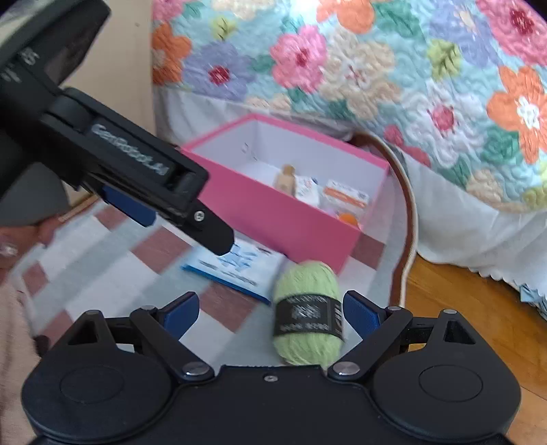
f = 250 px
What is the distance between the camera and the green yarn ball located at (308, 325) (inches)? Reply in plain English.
From the viewpoint of this photo, the green yarn ball located at (308, 325) is 9.0 in away.
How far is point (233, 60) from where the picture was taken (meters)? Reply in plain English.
The distance between the lens and point (233, 60) is 0.438 m.
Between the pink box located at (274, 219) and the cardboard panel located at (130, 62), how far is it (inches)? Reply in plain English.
The Euclidean distance from the cardboard panel located at (130, 62) to the pink box located at (274, 219) measures 16.1 in.
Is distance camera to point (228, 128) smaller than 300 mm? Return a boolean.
False
